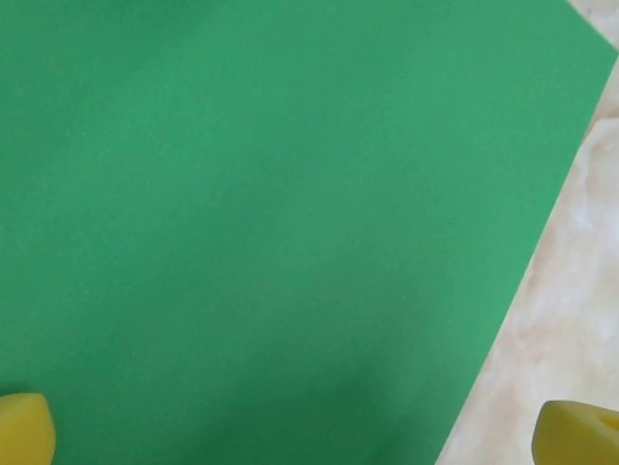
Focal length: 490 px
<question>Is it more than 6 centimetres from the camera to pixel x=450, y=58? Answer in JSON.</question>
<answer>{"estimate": true}</answer>
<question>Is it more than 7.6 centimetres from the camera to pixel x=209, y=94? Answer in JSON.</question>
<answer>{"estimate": true}</answer>
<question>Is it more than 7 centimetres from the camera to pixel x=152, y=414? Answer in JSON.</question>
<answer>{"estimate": true}</answer>
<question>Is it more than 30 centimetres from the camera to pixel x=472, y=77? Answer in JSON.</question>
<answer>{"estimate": false}</answer>
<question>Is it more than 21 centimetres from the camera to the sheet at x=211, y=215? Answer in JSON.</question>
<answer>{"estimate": false}</answer>
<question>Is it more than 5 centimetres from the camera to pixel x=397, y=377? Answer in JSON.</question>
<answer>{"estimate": true}</answer>
